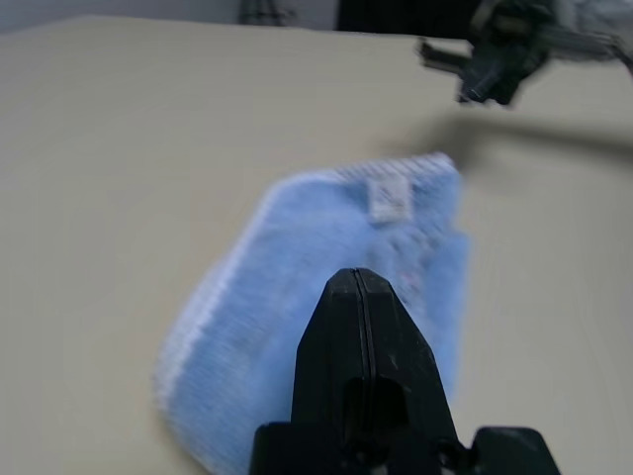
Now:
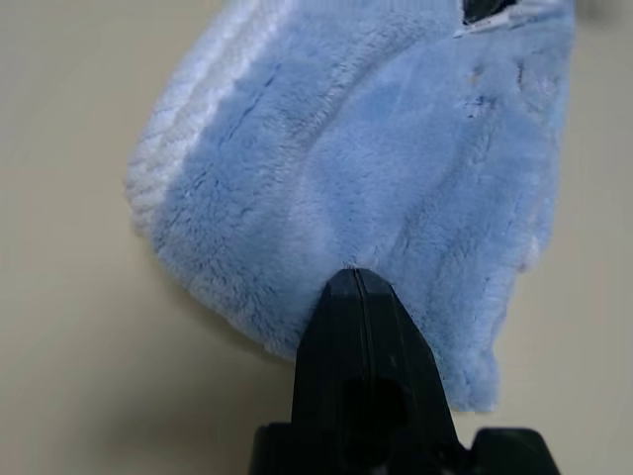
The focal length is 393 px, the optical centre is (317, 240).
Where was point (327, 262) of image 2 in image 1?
[282, 408]
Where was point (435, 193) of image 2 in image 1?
hidden
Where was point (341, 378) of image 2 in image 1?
on the gripper
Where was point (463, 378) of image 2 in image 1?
out of view
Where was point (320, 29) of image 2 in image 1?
[286, 248]
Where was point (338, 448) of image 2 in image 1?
on the gripper
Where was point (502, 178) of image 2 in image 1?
hidden
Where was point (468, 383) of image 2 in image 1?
out of view
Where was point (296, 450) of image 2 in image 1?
on the gripper
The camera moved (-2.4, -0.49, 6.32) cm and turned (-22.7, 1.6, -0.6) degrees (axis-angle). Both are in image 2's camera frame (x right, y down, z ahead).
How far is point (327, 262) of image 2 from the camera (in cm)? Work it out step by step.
Match in image 1: (282, 408)
Lens distortion: small
Without the rotation = (282, 408) rotated by (22.7, -1.6, 0.6) degrees = (273, 243)
Parallax in x = 273 - 327 = -54 px
Pixels from centre = 273 - 317 = -44 px
Depth = (focal length · move right - pixels from centre · move ahead) / parallax = (393 · (-2.4) - (-44) · 6.32) / (-54) = (-943.2 - (-278.08)) / (-54) = -665.12 / (-54) = 12.3 cm
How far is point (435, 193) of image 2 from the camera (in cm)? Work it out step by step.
Match in image 1: hidden, so can't triangulate
Depth ≈ 13.7 cm
